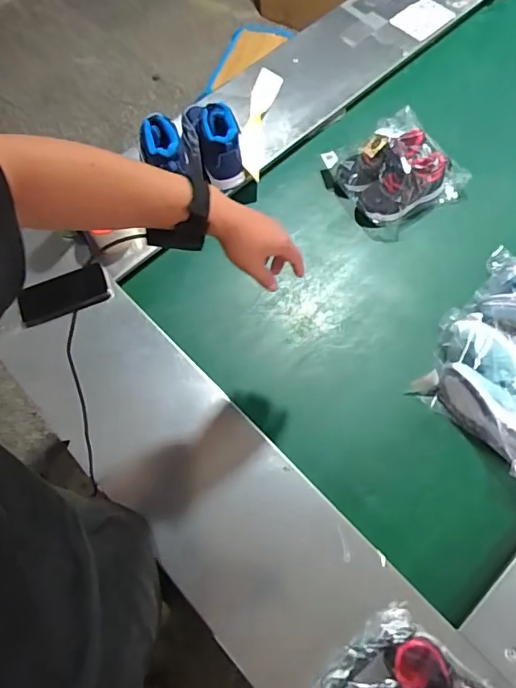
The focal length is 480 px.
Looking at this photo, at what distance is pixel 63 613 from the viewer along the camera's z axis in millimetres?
370

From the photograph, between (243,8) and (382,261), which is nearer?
(382,261)

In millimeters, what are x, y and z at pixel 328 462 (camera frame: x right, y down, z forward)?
(117, 198, 802)

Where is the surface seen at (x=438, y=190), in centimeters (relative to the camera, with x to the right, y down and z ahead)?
(36.1, -30.6, 96.0)

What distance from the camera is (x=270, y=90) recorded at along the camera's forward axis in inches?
42.00

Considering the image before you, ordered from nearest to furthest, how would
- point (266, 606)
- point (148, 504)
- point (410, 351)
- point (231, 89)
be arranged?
point (266, 606)
point (148, 504)
point (410, 351)
point (231, 89)

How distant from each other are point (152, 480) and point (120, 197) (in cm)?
46.8

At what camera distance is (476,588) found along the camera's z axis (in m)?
0.68

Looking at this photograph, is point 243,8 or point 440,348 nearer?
point 440,348

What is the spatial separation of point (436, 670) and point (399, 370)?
1.441ft

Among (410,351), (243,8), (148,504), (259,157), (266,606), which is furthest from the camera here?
(243,8)

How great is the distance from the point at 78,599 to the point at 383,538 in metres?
0.49

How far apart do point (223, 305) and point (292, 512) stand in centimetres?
38.6

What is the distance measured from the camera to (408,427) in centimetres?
80.1

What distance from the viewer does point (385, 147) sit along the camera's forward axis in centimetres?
93.4

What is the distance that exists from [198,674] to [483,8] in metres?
1.80

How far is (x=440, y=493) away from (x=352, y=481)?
5.30 inches

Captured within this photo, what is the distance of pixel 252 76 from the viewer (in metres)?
1.09

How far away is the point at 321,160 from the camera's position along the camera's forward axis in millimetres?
1023

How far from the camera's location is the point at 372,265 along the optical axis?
0.92 metres

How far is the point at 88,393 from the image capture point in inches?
31.11

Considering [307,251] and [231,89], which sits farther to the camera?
[231,89]

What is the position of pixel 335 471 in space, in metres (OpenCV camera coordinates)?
(0.128, 0.211, 0.795)
